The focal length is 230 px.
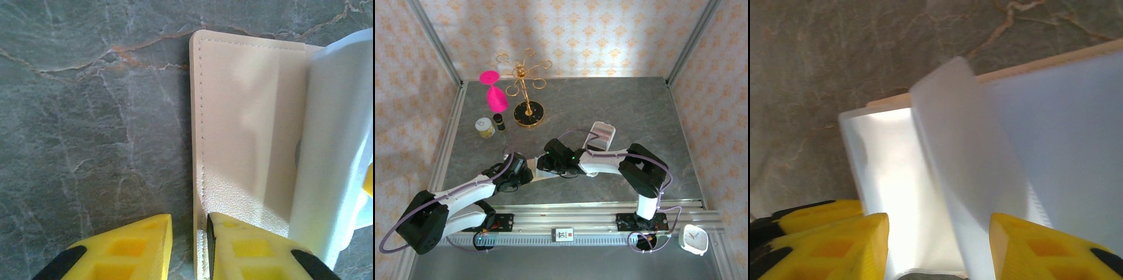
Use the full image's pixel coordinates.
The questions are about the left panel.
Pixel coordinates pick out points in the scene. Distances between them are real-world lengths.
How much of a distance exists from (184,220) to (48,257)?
5.1cm

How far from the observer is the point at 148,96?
3.39 inches

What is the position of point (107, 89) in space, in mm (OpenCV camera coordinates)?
(-27, -18, 80)

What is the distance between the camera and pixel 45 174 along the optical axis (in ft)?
0.25

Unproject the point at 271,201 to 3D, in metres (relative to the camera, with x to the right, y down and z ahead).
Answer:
(0.043, 0.030, 0.112)

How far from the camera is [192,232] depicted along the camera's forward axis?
9.9 centimetres

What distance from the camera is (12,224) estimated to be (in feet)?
0.24

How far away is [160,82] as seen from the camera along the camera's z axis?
0.09 m

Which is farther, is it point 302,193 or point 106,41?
point 302,193

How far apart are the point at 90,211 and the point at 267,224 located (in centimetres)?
8.3

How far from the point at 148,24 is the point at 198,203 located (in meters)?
0.07

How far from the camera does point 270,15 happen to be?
10.4 cm

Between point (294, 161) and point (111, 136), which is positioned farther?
point (294, 161)

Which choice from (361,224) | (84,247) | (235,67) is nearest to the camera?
(84,247)

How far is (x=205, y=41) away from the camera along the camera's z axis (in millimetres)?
90

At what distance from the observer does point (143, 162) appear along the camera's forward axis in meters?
0.09

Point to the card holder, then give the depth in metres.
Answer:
(245,117), 0.100 metres

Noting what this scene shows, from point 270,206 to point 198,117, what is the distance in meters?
0.06
